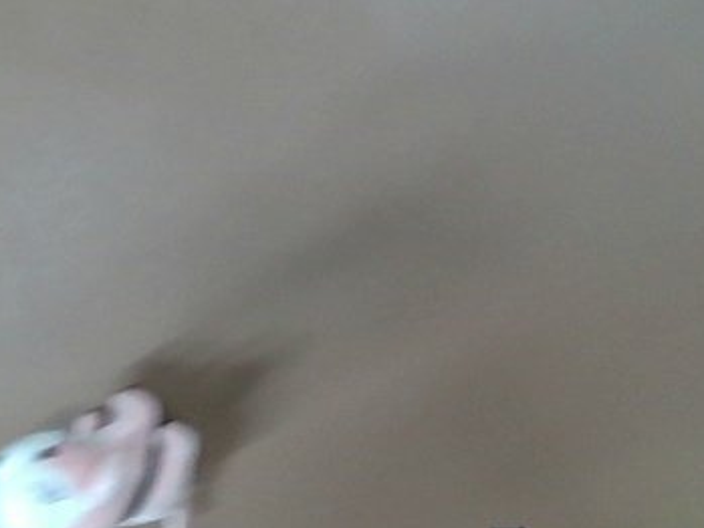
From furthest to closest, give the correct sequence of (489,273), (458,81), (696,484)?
(696,484) → (489,273) → (458,81)

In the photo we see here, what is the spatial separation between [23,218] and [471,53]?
1.319 ft

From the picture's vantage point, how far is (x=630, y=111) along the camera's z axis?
56.9 centimetres

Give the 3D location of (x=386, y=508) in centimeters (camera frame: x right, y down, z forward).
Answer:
(3.0, 22.4, 71.7)

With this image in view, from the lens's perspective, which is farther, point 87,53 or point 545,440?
point 545,440

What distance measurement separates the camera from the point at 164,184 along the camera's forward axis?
0.638 meters

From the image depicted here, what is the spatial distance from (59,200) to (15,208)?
44mm

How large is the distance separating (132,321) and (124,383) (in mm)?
66

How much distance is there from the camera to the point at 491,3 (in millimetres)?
557

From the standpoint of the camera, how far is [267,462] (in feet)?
2.357

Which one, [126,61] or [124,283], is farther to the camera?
[124,283]

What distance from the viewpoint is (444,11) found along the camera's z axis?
562 mm

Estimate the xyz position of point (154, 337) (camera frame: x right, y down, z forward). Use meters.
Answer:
(-0.177, 0.066, 0.690)

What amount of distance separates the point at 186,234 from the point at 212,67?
141mm

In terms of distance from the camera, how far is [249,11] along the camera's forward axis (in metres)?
0.580

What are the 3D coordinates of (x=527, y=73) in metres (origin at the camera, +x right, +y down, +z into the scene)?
(0.126, -0.138, 0.570)

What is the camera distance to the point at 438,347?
654mm

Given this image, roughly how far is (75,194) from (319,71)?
23.6cm

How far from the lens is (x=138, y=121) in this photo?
62.2 centimetres

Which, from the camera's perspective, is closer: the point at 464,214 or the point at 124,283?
the point at 464,214

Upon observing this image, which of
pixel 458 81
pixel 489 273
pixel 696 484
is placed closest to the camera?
pixel 458 81

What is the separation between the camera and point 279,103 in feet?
1.974

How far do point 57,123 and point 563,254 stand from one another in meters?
0.422
